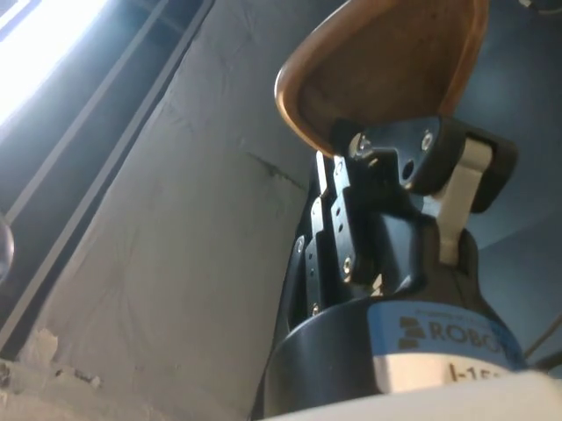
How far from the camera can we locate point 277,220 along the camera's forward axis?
234.1cm

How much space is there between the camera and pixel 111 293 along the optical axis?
1773 millimetres

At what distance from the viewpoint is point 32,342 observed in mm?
1578

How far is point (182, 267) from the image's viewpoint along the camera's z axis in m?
1.96

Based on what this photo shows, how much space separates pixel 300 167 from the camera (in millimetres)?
2592

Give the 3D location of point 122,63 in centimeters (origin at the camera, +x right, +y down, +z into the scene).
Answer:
(-69.5, -67.9, 233.2)

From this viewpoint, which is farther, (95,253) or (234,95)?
(234,95)

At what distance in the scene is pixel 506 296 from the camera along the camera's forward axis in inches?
49.06

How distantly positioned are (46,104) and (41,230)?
0.53m

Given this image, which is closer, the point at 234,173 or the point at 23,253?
the point at 23,253

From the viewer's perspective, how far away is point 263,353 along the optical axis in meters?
1.99

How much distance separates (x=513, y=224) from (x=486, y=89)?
0.64 meters

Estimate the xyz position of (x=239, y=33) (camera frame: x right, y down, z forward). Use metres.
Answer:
(-0.229, -0.986, 2.838)

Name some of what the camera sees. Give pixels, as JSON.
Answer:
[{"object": "brown cup", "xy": [386, 66]}]

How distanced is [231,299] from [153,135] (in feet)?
2.46

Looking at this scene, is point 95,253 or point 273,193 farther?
point 273,193

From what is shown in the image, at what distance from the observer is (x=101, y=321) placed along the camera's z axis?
171.2cm

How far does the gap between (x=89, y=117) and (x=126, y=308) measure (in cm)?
80.1
